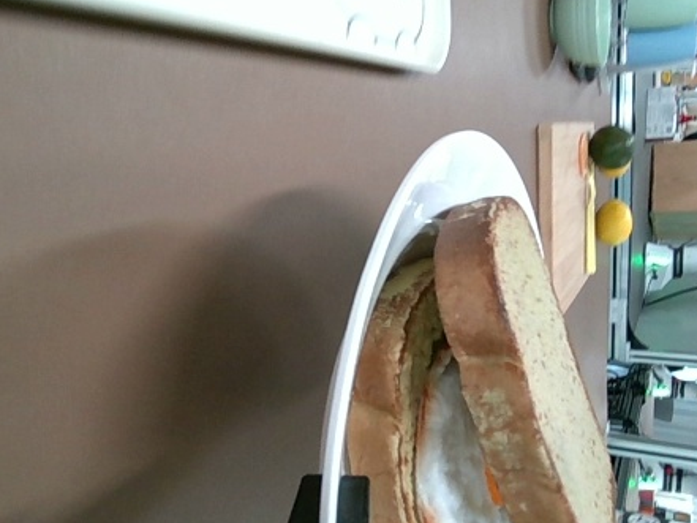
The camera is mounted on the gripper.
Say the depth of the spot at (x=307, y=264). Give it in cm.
About 27.5 cm
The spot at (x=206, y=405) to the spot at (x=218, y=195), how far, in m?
About 0.075 m
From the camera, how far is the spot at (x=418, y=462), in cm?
About 18.3 cm
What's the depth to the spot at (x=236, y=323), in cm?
About 23.3 cm
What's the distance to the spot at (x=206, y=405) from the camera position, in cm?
About 21.9 cm
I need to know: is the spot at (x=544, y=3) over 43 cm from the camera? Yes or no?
Yes
